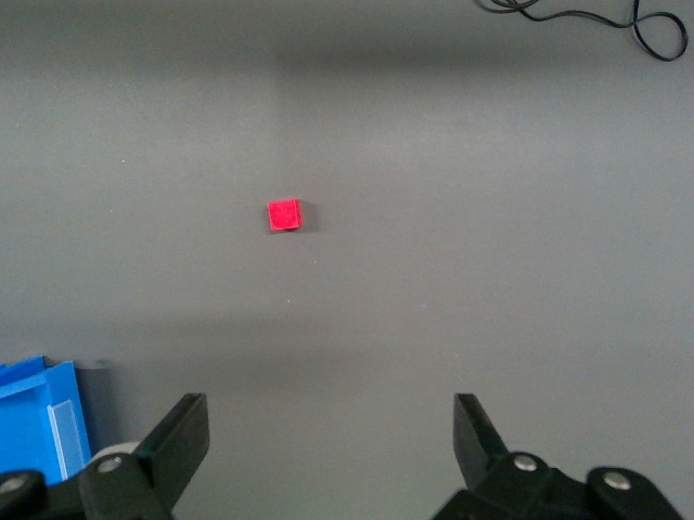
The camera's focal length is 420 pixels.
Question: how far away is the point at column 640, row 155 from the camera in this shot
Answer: 55.2cm.

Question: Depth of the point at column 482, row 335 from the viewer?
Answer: 59.0cm.

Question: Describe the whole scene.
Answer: A plain grey surface is seen from above, with a small red cube on it left of center. A blue object with a pale strip sits at the lower left, and a thin black cable curls at the upper right. Two black gripper fingers with metal screws reach in from the bottom.

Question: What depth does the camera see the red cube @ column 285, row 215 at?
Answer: 56.3cm.

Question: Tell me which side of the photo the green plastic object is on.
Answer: The plastic object isn't green but blue, and it's at the left edge of the photo.

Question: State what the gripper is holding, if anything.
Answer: The gripper isn't holding anything; the space between its open fingers is empty.

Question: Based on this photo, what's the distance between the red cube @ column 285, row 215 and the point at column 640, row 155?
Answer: 47.9cm.

